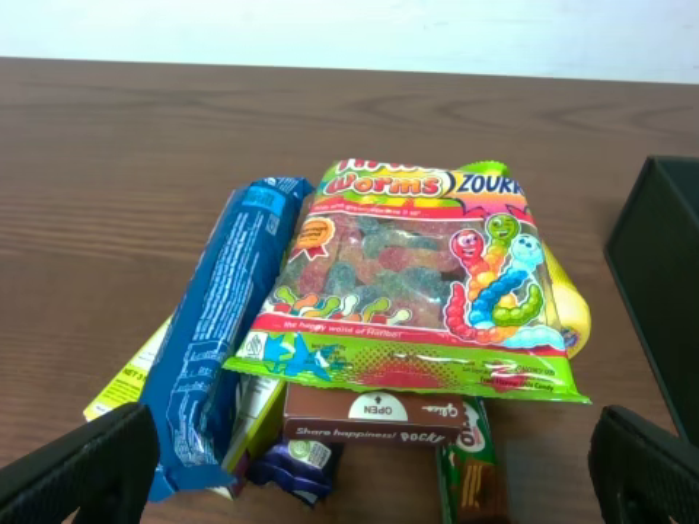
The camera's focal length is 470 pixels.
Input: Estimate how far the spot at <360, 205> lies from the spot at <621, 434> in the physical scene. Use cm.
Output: 18.8 centimetres
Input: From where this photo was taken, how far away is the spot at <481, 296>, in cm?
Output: 20.7 centimetres
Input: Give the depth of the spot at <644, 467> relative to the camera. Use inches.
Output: 3.0 inches
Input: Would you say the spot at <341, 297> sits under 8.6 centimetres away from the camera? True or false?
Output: false
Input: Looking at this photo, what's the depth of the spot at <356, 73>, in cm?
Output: 57.2 centimetres
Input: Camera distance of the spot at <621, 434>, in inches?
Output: 3.3 inches
